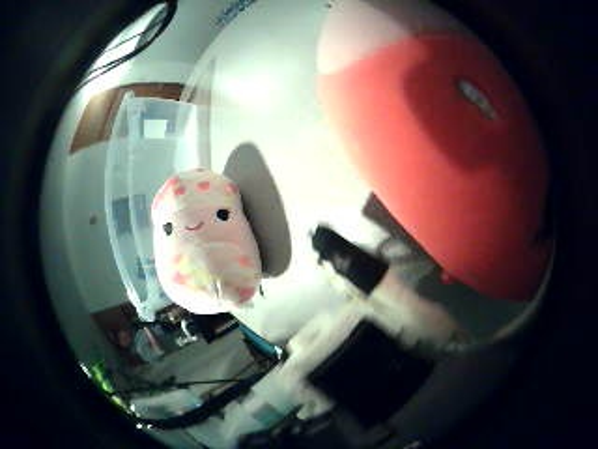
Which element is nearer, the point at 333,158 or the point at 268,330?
the point at 333,158

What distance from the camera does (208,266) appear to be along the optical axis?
8.7 cm

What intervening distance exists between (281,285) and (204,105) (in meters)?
0.348

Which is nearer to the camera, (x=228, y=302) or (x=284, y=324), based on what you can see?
(x=228, y=302)

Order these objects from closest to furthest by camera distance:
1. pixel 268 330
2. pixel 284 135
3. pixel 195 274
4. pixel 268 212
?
pixel 195 274, pixel 284 135, pixel 268 212, pixel 268 330

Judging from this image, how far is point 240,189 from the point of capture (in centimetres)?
15.6

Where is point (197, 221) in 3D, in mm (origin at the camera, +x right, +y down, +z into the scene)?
(-72, 0, 89)

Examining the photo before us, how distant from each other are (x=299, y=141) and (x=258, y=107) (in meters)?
0.070

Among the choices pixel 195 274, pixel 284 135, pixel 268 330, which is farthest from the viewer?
pixel 268 330

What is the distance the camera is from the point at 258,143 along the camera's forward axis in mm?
123

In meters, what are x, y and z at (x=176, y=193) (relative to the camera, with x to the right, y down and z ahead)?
(-0.093, -0.021, 0.087)

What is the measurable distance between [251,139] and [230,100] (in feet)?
0.297

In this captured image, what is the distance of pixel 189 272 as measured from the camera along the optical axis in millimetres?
82

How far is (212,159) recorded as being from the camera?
19.3cm

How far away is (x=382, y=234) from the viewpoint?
0.077m

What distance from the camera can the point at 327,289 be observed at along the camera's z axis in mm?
108

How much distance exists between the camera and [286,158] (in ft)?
0.353

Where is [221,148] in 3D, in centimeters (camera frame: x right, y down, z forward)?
(-10.5, -10.2, 17.0)

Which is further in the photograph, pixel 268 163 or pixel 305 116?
pixel 268 163

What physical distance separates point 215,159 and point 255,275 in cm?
17.8

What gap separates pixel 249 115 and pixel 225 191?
9.0 cm

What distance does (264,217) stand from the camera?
139 mm

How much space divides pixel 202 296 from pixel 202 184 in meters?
0.090
